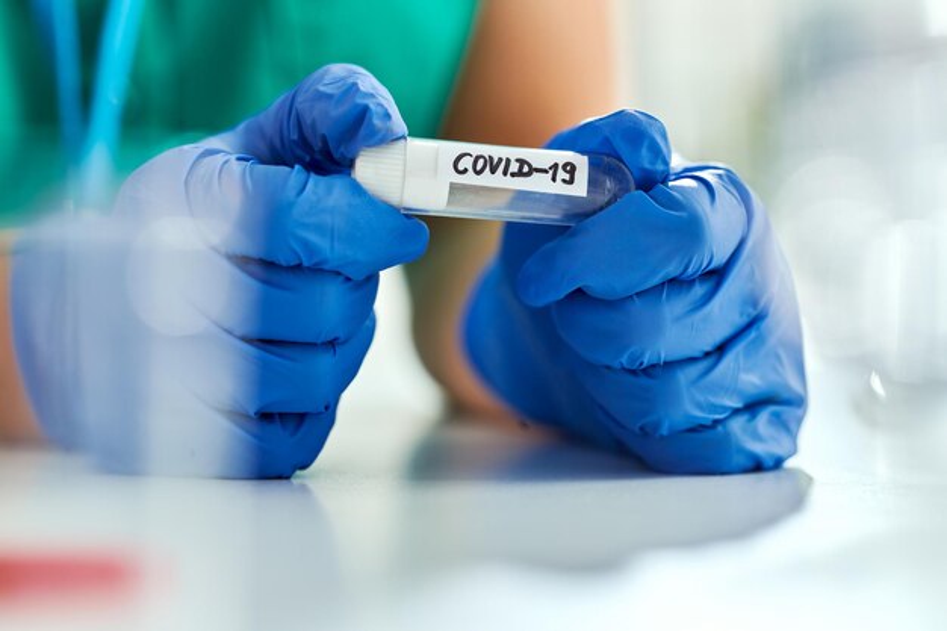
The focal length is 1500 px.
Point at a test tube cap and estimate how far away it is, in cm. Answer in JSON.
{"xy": [383, 171], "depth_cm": 43.3}
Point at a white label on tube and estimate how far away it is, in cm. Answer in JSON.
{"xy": [513, 168], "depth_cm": 43.3}
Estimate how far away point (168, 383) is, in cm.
44.3
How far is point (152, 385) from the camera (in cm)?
44.5
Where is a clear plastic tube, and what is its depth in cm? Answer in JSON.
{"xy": [492, 180], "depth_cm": 43.2}
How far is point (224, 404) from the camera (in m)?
0.446
